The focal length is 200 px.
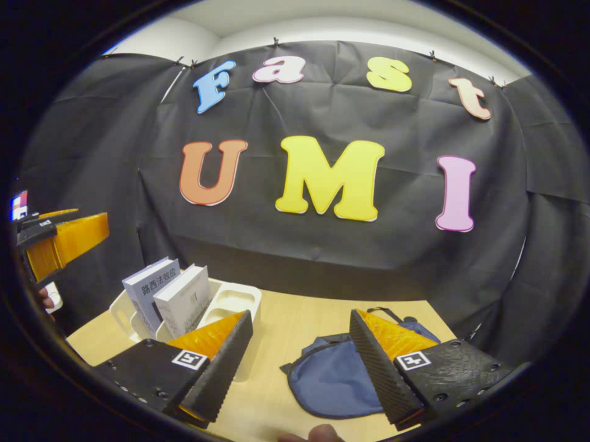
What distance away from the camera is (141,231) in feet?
2.792

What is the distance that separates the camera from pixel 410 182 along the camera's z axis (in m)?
0.586

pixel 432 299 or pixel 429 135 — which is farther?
pixel 432 299

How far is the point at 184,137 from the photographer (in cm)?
72.2

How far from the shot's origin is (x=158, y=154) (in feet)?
2.440

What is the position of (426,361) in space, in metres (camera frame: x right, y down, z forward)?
(0.055, 0.065, 0.050)

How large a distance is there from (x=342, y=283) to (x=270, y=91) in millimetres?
898

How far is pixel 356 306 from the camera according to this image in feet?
2.211

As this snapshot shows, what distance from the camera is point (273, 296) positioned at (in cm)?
74.2

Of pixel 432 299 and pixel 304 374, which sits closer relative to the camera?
pixel 304 374

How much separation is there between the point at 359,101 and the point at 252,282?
0.909m

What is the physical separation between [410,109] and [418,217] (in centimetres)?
45.9

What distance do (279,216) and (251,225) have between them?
117 millimetres

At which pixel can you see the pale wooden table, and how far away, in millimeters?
(303, 319), 594 millimeters

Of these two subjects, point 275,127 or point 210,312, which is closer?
point 210,312

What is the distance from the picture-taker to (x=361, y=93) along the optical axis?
58.2 centimetres

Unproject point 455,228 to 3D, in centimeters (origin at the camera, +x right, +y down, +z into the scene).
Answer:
(55.9, 1.3, 54.6)

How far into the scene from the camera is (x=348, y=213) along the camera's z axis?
2.139ft
